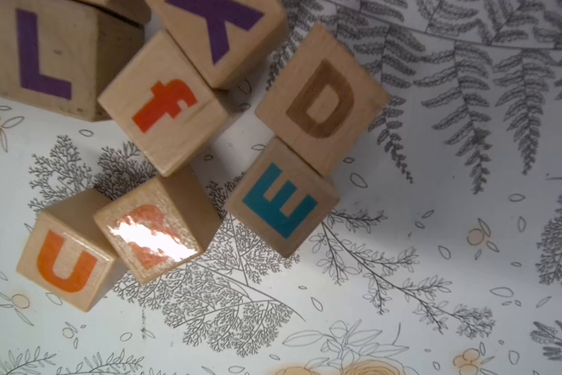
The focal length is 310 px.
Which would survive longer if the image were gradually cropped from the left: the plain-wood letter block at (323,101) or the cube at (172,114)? The plain-wood letter block.
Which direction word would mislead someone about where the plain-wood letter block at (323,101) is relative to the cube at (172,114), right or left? Left.
